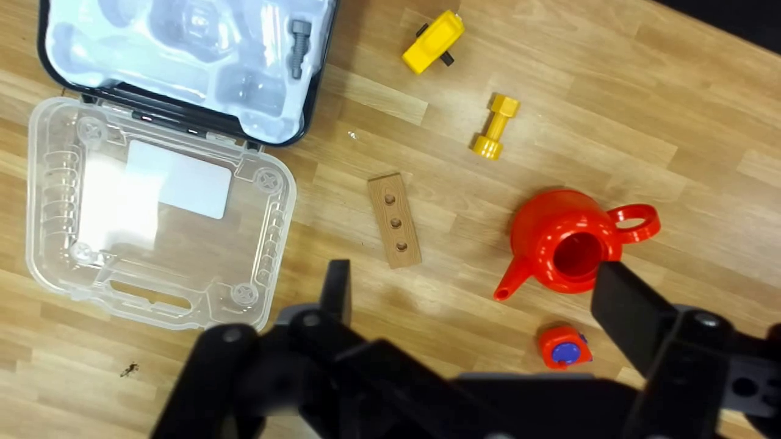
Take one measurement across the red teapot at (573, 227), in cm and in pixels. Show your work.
True size ≈ 11.4 cm
Edges: (570, 189), (580, 293)
Apparent size = √((580 − 570)² + (293 − 189)²) = 104 px
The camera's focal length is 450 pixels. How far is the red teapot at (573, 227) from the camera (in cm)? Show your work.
Depth = focal length × true size ÷ apparent size = 450 × 11.4 ÷ 104 = 49.3 cm
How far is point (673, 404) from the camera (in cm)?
7.8
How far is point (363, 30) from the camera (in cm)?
47.8
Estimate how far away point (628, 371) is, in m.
0.596
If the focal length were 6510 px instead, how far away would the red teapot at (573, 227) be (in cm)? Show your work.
Depth = focal length × true size ÷ apparent size = 6510 × 11.4 ÷ 104 = 713.6 cm
